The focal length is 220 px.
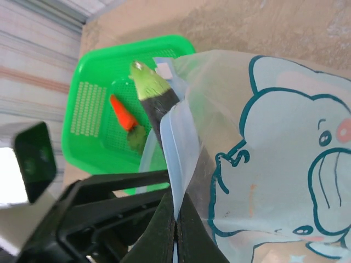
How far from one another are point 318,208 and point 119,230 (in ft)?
0.727

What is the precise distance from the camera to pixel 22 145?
11.6 cm

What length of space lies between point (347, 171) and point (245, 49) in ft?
0.765

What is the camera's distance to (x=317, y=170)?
9.66 inches

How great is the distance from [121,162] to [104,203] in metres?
0.355

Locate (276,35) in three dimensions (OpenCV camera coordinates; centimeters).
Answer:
(15.9, -14.8, 33.4)

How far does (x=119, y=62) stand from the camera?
47.0 centimetres

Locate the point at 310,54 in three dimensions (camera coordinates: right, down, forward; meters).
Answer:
(0.191, -0.107, 0.301)

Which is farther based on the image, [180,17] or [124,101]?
[124,101]

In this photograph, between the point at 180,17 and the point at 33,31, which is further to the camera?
the point at 33,31

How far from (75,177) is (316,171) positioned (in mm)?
638

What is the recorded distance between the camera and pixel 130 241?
0.517 ft

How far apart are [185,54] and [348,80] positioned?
21.6 cm

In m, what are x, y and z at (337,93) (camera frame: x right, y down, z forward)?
(0.204, -0.046, 0.266)

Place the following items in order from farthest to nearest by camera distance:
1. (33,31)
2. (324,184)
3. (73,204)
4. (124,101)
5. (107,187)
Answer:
(33,31), (124,101), (324,184), (107,187), (73,204)

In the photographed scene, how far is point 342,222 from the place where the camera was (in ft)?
0.789

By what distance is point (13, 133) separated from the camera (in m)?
0.115

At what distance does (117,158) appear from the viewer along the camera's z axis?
0.510 meters

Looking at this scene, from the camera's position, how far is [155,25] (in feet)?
1.693

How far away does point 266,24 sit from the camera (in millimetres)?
346

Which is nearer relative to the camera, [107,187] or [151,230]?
[151,230]

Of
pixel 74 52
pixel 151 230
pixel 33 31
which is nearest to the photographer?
pixel 151 230

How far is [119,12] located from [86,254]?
661 millimetres
